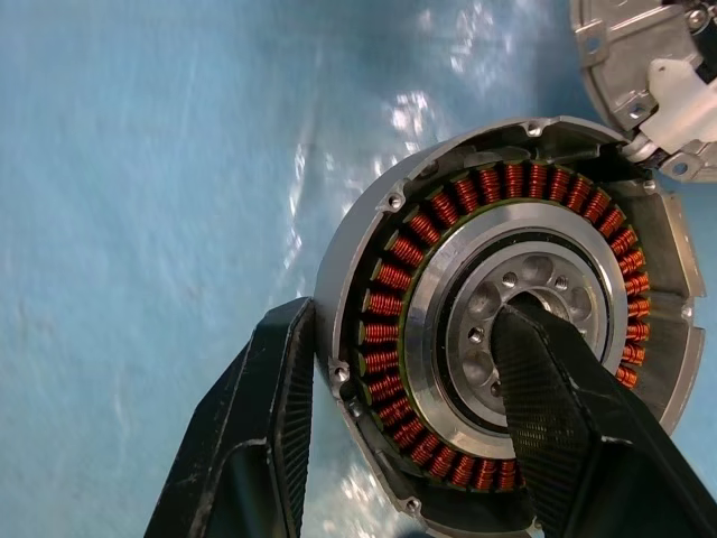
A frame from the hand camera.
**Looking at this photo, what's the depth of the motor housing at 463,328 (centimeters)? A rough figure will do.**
10 centimeters

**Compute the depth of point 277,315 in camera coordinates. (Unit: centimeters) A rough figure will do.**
9 centimeters

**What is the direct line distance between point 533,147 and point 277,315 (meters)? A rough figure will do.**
0.07 meters

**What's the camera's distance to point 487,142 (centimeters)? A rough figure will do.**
10 centimeters

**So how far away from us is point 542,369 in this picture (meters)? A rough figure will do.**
0.07 meters

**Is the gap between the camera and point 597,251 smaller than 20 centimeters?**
yes

